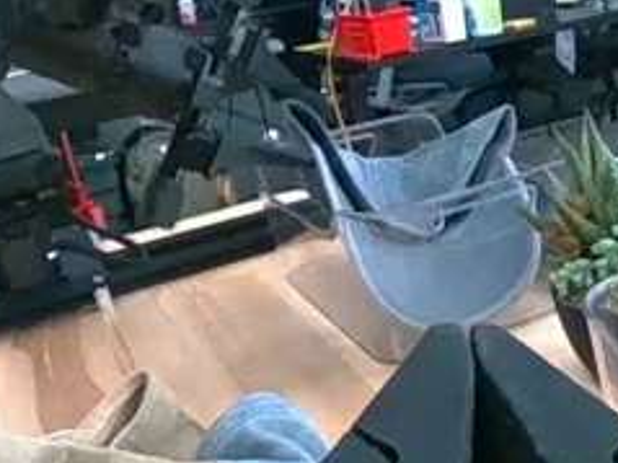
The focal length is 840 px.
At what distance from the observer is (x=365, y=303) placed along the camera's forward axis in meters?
0.57

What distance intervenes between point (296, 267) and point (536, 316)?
0.766ft

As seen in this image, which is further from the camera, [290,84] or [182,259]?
[182,259]

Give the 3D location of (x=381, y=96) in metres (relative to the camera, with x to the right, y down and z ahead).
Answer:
(0.251, -0.456, 2.823)

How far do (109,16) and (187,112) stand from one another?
0.239 feet

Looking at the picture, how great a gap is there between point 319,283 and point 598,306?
27.5cm

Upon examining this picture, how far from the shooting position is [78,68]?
0.52 m

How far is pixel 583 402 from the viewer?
7.8 centimetres

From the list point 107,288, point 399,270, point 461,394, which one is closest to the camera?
point 461,394

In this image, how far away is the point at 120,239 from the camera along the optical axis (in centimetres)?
77.6

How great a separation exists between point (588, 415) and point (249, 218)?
0.79 meters

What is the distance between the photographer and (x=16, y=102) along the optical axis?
2.319ft

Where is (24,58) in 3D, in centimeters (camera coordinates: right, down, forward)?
(-16.8, -10.4, 51.7)

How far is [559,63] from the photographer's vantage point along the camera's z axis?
3.65 metres

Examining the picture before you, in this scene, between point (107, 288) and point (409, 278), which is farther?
point (107, 288)

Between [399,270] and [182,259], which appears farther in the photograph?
[182,259]

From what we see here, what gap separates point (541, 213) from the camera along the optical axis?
50.2cm

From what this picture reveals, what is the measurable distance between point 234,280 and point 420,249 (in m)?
0.24

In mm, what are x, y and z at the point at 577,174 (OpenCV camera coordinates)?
(158, -33, 476)

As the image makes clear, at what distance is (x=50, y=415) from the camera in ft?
1.86

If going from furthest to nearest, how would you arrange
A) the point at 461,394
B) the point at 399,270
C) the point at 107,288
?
the point at 107,288
the point at 399,270
the point at 461,394

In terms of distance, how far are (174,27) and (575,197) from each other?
0.27 metres

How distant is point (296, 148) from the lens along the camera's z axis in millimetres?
569
